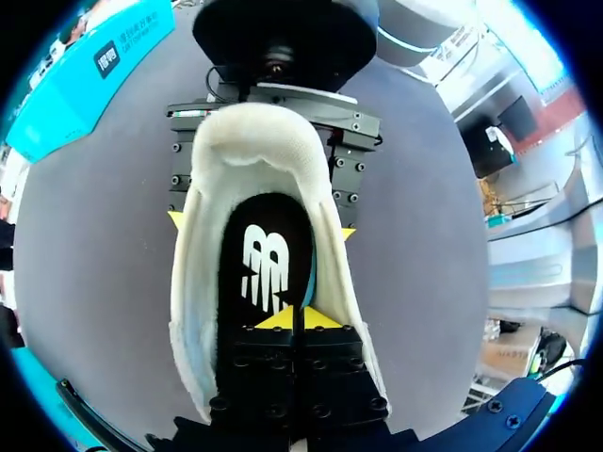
**Question:** How far does pixel (364, 215) lie from the point of view of this shot? Tell me briefly.
**Answer:** 18.6 cm, roughly.

**Question:** How far does pixel (297, 290) lie from the point of view of this shot? Tell me briefly.
**Answer:** 10.5 cm, roughly.

**Question:** How far does pixel (328, 363) lie from the point of view of this shot? Tell me briefly.
**Answer:** 6.4 cm, roughly.

